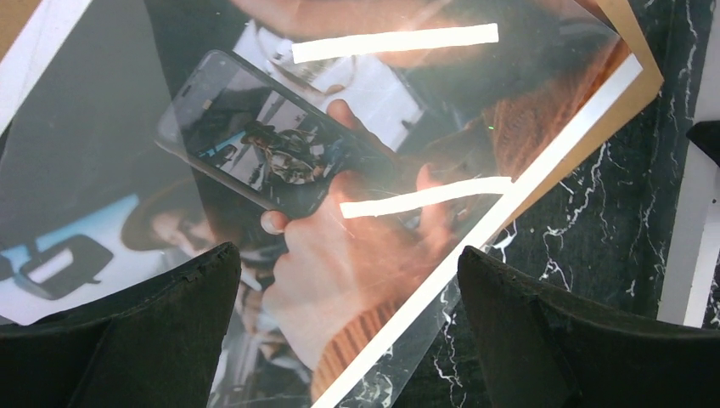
Q: Quick one: depth of the spot at (586, 224) in cm? Roughly is fine. Tell me briefly.
A: The depth is 29cm.
Q: Determine the additional camera distance of the spot at (441, 344) over the spot at (189, 53). Give it in cm. Roughly is fine. Tell me briefly.
A: Around 10cm deeper.
Q: Which has the lower depth value, the spot at (188, 342) or the spot at (580, 21)? Tell me briefly.
A: The nearer one is the spot at (188, 342).
Q: Range to the spot at (633, 274) in cm? Roughly is fine. Tell me briefly.
A: It's roughly 31cm from the lens.
Q: How far off is the spot at (104, 73) from the spot at (188, 342) in cm? Roughly is fine. Tell me briefly.
A: Approximately 18cm.
